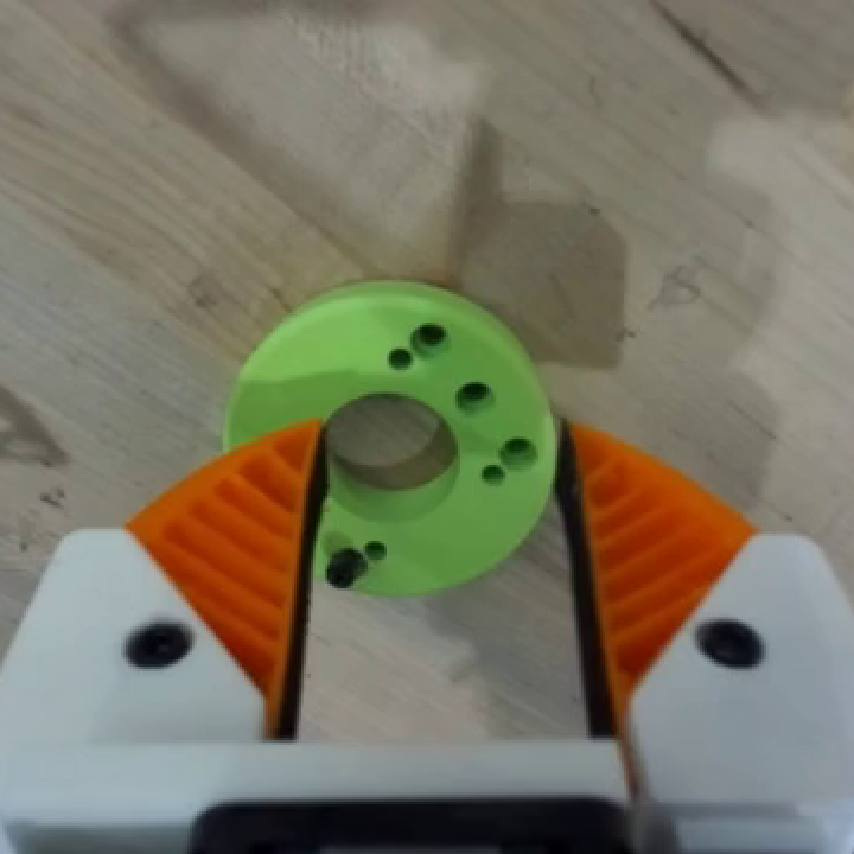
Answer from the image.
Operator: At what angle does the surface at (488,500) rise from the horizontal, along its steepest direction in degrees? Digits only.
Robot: 2
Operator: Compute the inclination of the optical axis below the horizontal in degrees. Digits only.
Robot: 66
